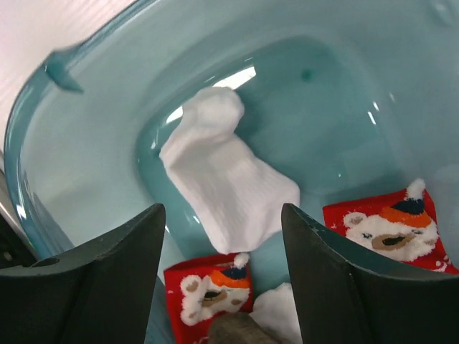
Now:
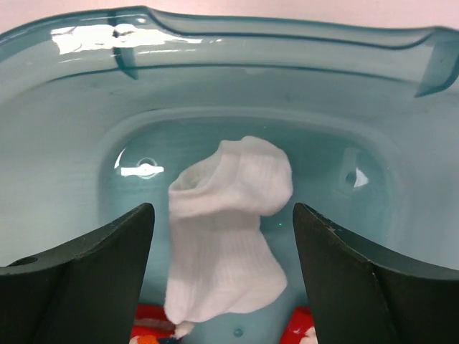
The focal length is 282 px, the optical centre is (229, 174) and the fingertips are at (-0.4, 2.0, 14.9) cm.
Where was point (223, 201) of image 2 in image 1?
[188, 139]
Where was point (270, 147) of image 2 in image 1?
[213, 90]
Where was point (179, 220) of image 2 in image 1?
[170, 169]
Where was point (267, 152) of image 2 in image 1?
[212, 93]
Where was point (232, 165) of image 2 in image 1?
[192, 115]
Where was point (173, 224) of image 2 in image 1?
[170, 174]
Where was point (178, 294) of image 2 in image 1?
[213, 231]
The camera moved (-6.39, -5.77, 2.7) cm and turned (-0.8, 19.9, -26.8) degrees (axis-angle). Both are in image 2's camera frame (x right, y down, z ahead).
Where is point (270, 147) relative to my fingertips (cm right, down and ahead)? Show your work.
Same point in image 1: (213, 90)
Lens distortion: small
Without the rotation = (213, 90) rotated by (0.8, -19.9, 26.8) degrees = (157, 59)
Shift in x = 157 - 270 = -113 px
Pixels from centre = 157 - 229 = -72 px
Depth = (focal length · move right - pixels from centre · move ahead) / shift = (282 · (-6.39) - (-72) · 2.7) / (-113) = (-1801.98 - (-194.4)) / (-113) = -1607.58 / (-113) = 14.2 cm
Right of the camera = (x - centre x) · depth / focal length = (270 - 229) · 14.2 / 282 = 2.1 cm
Down from the camera = (y - centre y) · depth / focal length = (147 - 174) · 14.2 / 282 = -1.4 cm
From the fingertips = (right, down, depth) - fingertips = (2.1, -1.4, 14.2) - (-0.4, 2.0, 14.9) = (2.5, -3.4, -0.7) cm
Between the fingers? no
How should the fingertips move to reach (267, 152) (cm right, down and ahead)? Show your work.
Same point in image 1: (212, 93)
Lens distortion: small
Without the rotation = (212, 93) rotated by (0.8, -19.9, 26.8) degrees = (155, 61)
Shift in x = 155 - 267 = -112 px
Pixels from centre = 155 - 229 = -74 px
Depth = (focal length · move right - pixels from centre · move ahead) / shift = (282 · (-6.39) - (-74) · 2.7) / (-112) = (-1801.98 - (-199.8)) / (-112) = -1602.18 / (-112) = 14.3 cm
Right of the camera = (x - centre x) · depth / focal length = (267 - 229) · 14.3 / 282 = 1.9 cm
Down from the camera = (y - centre y) · depth / focal length = (152 - 174) · 14.3 / 282 = -1.1 cm
From the fingertips = (right, down, depth) - fingertips = (1.9, -1.1, 14.3) - (-0.4, 2.0, 14.9) = (2.3, -3.1, -0.6) cm
Between the fingers? no
